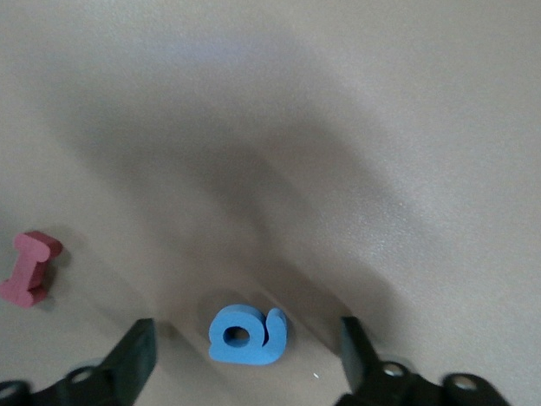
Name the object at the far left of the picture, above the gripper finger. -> a red letter I
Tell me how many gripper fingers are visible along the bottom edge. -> There are two gripper fingers visible.
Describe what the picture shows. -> A red letter and a blue letter lie on a plain light grey surface, with two black gripper fingers at the bottom and a soft shadow across the middle.
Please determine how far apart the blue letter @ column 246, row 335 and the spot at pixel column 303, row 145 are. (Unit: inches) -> 3.4 inches.
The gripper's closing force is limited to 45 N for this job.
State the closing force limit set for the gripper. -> The closing force limit is 45 N.
